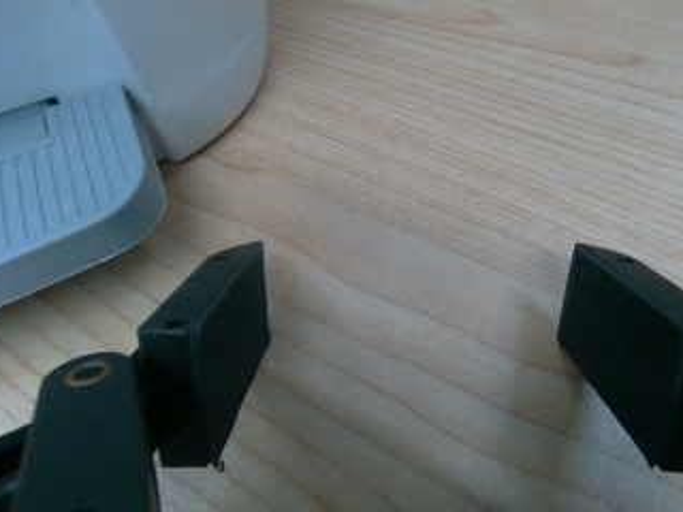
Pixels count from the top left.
- depth of pixel (523, 306) (m): 0.107
- pixel (483, 421) z-depth (m): 0.096
- distance between pixel (464, 333) and pixel (35, 154) (m): 0.099
